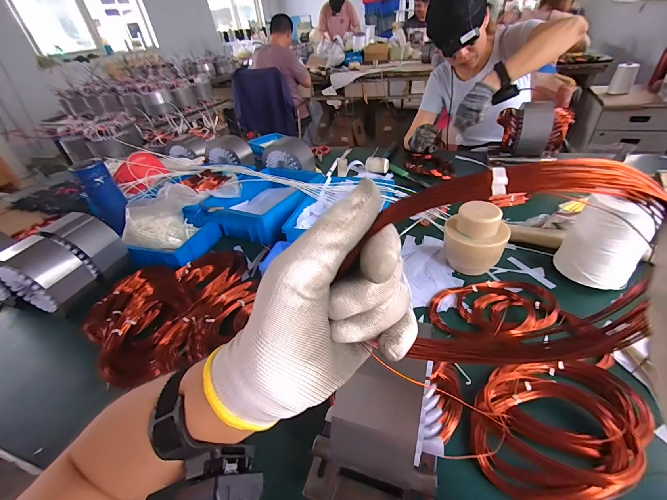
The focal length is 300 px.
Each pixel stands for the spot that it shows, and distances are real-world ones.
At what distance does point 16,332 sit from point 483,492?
2.745 feet

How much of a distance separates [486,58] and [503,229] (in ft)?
2.816

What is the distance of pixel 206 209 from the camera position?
746mm

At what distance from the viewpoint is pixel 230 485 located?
0.597 feet

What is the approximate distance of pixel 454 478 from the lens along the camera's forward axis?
1.220ft

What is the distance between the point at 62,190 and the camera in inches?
40.44

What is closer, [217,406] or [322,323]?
[322,323]

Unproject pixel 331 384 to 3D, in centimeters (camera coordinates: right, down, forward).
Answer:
(-0.1, 7.3, 16.4)

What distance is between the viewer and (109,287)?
632 mm

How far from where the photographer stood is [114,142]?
1232 millimetres

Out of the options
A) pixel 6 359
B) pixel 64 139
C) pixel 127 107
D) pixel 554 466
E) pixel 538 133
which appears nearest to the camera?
pixel 554 466

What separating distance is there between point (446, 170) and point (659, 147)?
2.021m

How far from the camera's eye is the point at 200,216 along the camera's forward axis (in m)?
0.744

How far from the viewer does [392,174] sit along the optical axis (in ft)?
3.318

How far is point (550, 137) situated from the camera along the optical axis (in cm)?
86.4

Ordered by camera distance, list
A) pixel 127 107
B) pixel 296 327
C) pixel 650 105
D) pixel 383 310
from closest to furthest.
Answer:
pixel 296 327 < pixel 383 310 < pixel 127 107 < pixel 650 105

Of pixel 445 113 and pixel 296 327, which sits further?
pixel 445 113

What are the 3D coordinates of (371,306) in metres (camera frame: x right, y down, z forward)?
(0.019, 0.028, 0.151)

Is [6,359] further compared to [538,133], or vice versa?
[538,133]

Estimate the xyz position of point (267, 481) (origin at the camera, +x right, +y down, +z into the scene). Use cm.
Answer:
(-8.0, 28.2, 36.8)

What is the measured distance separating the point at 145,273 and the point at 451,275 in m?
0.621

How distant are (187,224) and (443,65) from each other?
112.6 cm

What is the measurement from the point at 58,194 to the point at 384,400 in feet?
4.188
